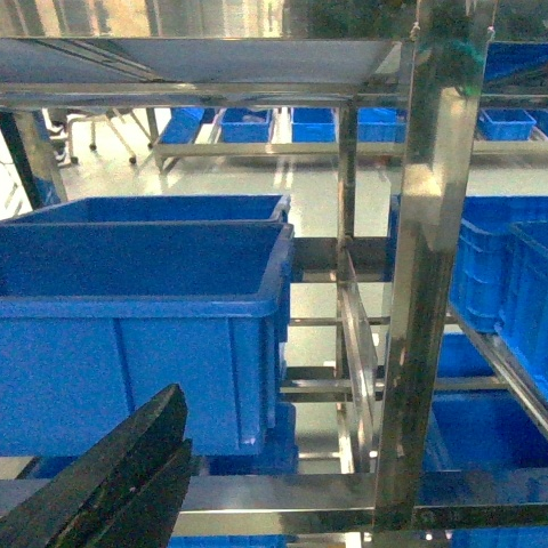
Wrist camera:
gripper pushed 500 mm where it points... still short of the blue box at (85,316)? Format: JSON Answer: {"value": false}
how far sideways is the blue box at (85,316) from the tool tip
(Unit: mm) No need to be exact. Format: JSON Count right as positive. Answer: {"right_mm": -221}
